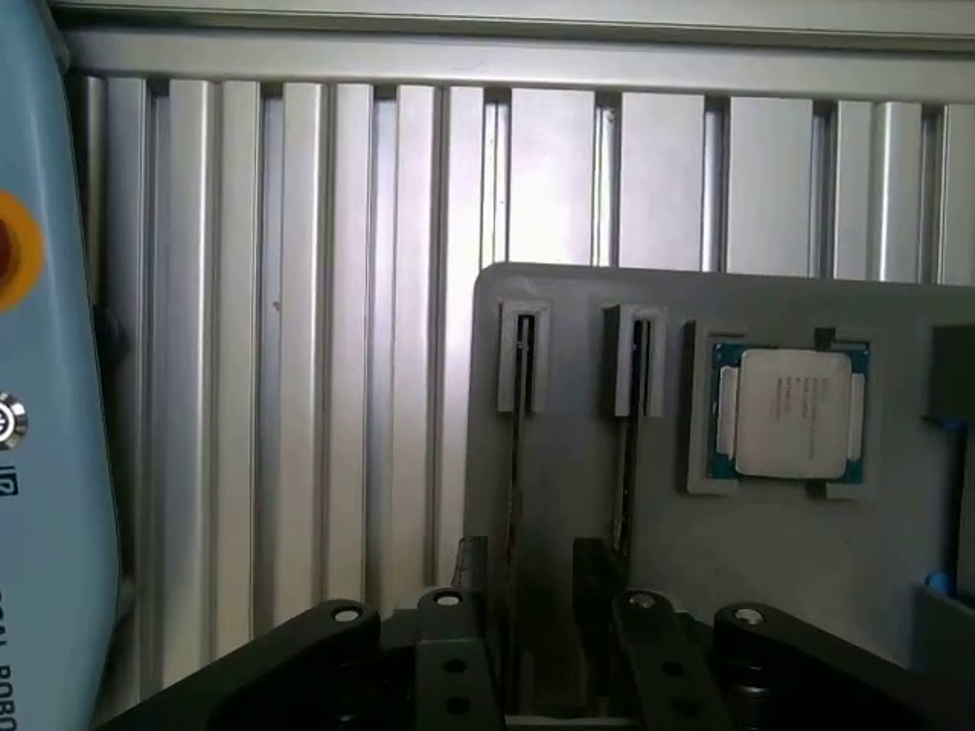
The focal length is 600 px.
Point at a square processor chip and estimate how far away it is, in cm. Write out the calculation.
Position in the image: (786, 410)
Endpoints: (712, 409), (861, 414)
Size in pixels = sqrt((861 - 712)^2 + (414 - 409)^2) = 149 px
Physical size: about 5.0 cm
Depth = focal length * physical size / size in pixels = 600 * 5.0 / 149 = 20.1 cm
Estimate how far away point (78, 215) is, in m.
0.177
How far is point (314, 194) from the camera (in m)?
0.212
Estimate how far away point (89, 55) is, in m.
0.208
